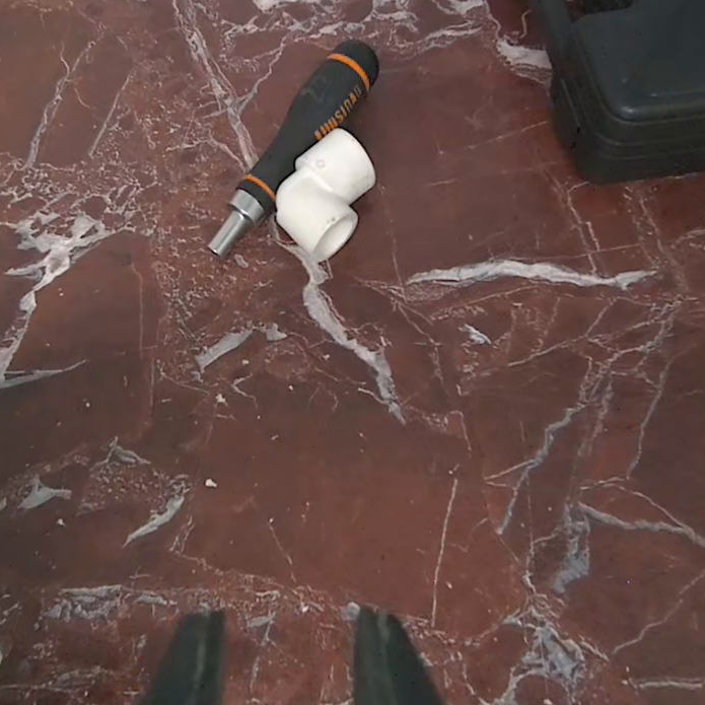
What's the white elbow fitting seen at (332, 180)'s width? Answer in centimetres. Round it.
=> approx. 6 centimetres
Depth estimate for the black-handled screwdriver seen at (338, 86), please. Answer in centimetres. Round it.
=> approx. 40 centimetres
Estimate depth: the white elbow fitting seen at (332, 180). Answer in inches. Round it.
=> approx. 15 inches
